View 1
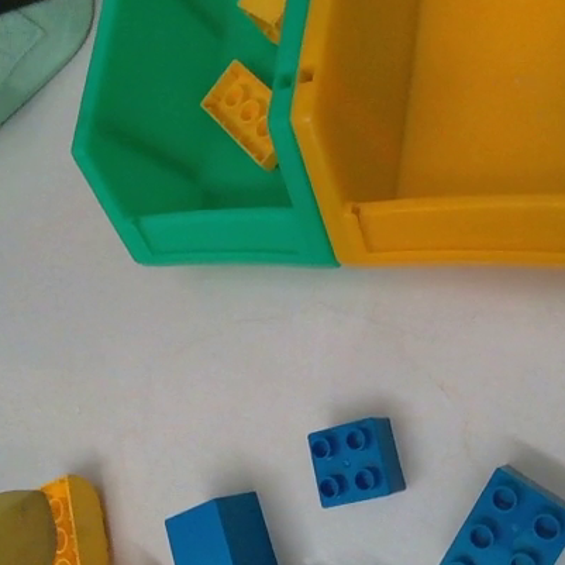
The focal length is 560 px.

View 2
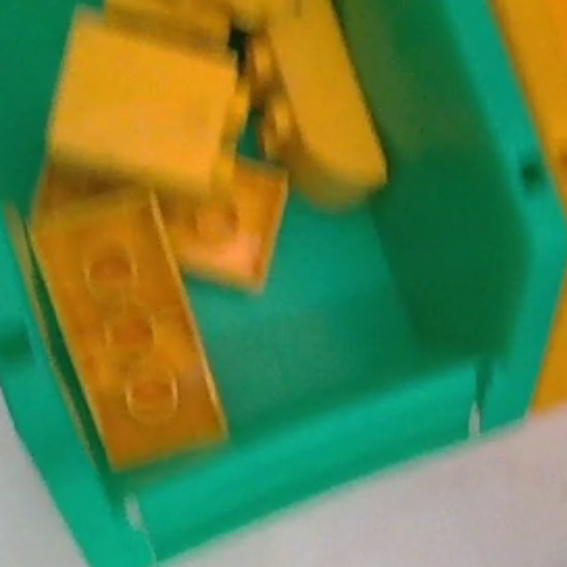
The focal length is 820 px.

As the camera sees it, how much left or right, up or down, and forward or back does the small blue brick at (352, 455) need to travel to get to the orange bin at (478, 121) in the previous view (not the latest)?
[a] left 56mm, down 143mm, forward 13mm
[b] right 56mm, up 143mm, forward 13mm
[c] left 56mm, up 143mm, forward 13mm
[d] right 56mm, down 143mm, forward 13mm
b
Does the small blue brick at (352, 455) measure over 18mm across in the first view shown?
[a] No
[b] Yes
b
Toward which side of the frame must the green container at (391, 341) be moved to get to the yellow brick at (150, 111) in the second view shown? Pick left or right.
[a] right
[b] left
b
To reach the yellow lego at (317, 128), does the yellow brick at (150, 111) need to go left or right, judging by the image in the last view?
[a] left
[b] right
b
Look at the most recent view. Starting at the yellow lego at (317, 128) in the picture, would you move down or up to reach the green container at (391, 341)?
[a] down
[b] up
a
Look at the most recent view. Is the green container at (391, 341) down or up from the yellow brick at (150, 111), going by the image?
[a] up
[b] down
b
